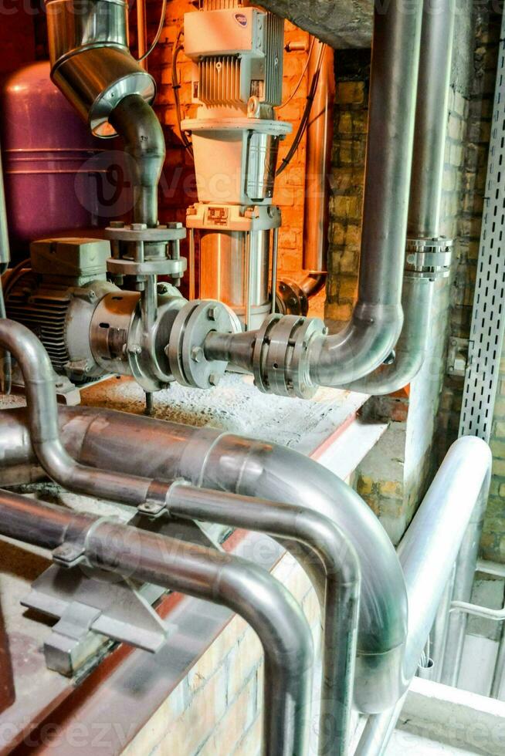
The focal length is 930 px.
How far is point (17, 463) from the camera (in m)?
1.65
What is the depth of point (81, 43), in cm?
187.5
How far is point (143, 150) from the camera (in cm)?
187.2
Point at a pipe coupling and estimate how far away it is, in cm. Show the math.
Pixel: (194, 340)
Edge pixels: (188, 385), (209, 300)
Size in pixels = √((209 - 188)² + (385 - 300)²) = 88 px
True size ≈ 18.2 cm
Depth = focal length · true size / size in pixels = 930 · 18.2 / 88 = 192.3 cm
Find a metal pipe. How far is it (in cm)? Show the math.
Pixel: (319, 165)
Edge pixels: (314, 271), (326, 45)
Size in pixels = √((326 - 314)² + (271 - 45)²) = 226 px
True size ≈ 71.1 cm
Depth = focal length · true size / size in pixels = 930 · 71.1 / 226 = 292.6 cm
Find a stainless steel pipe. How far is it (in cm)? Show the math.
Pixel: (141, 154)
Edge pixels: (133, 94), (152, 227)
Size in pixels = √((152 - 133)² + (227 - 94)²) = 134 px
True size ≈ 27.3 cm
Depth = focal length · true size / size in pixels = 930 · 27.3 / 134 = 189.5 cm
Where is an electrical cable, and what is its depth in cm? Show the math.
Pixel: (305, 112)
Edge pixels: (279, 175), (323, 42)
Size in pixels = √((323 - 279)² + (175 - 42)²) = 140 px
True size ≈ 42.5 cm
Depth = focal length · true size / size in pixels = 930 · 42.5 / 140 = 282.3 cm
